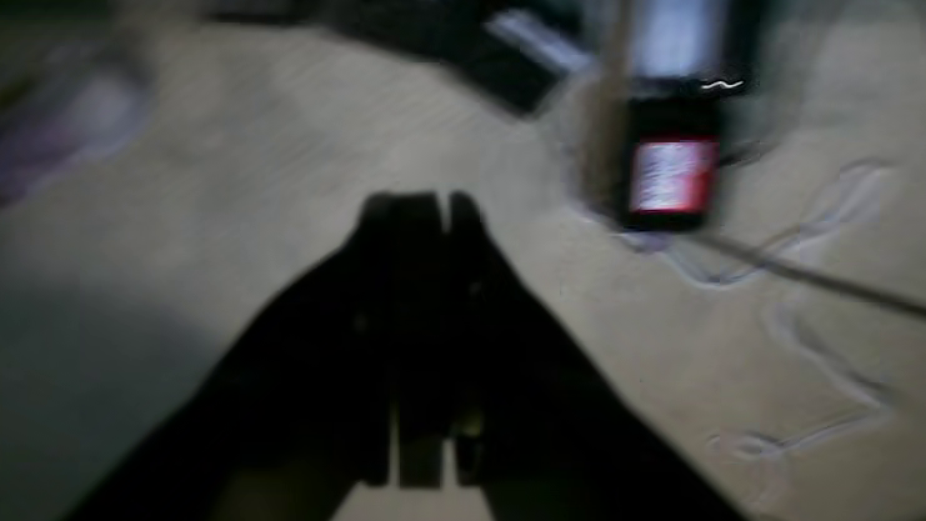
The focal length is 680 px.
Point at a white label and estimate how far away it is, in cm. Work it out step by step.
Pixel: (669, 161)
Edge pixels: (634, 176), (704, 176)
Apparent size = 704 - 634 = 70 px
Actual size ≈ 6.6 cm
Distance from the camera = focal length · actual size / apparent size = 680 · 6.6 / 70 = 64.1 cm
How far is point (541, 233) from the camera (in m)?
0.773
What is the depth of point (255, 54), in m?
0.672
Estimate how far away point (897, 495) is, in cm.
93.8
